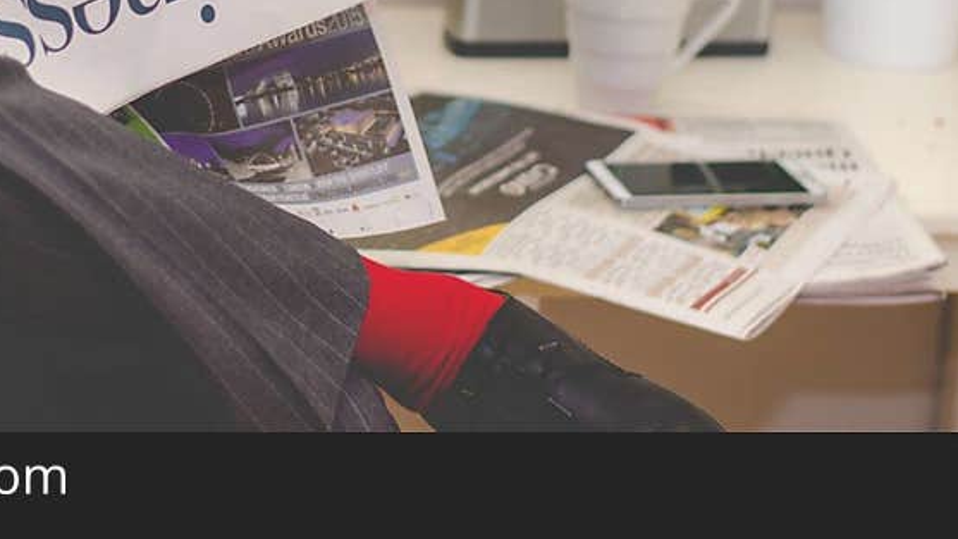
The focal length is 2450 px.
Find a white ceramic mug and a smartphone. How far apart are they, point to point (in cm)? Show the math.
White ceramic mug: at (633, 23), depth ~ 178.5 cm
Smartphone: at (706, 183), depth ~ 167.8 cm
Difference across the image ~ 11.3 cm
Depth difference = 178.5 - 167.8 = 10.7 cm
Distance = sqrt(difference across the image**2 + depth difference**2) = sqrt(11.3**2 + 10.7**2) = 15.6 cm
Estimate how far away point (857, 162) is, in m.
1.731
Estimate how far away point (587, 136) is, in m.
1.765
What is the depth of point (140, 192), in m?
1.328
